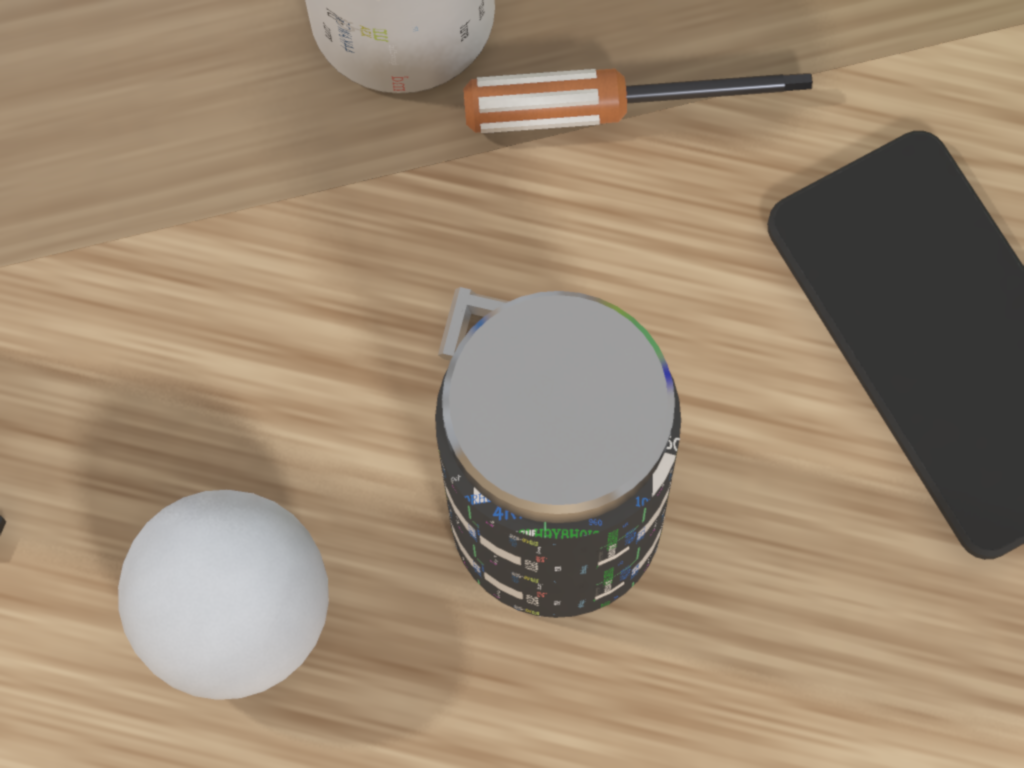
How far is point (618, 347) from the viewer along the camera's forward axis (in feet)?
2.257

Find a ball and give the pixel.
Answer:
(223,594)

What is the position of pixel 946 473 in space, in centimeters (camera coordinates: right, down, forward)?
(14.5, 3.0, 81.3)

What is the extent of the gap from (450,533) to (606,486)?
0.494 feet

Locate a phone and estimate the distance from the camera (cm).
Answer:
(923, 322), 82.8 cm

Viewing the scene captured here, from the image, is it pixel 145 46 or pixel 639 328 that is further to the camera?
pixel 145 46

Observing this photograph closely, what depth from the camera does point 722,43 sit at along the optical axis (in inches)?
34.16

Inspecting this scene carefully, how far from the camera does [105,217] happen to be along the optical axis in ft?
2.795

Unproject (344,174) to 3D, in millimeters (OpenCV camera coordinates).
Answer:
(-59, -73, 855)

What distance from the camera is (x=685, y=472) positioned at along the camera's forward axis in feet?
2.700

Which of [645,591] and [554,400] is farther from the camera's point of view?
[645,591]

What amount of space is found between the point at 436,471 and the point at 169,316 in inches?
4.25

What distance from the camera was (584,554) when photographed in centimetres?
71.7

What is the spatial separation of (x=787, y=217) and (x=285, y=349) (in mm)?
178

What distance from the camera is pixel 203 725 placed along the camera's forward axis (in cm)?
80.1

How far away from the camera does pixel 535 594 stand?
77.1cm

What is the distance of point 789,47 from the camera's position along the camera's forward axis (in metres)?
0.867

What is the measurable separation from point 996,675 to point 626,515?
176 millimetres

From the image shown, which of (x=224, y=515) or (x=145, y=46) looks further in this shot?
(x=145, y=46)
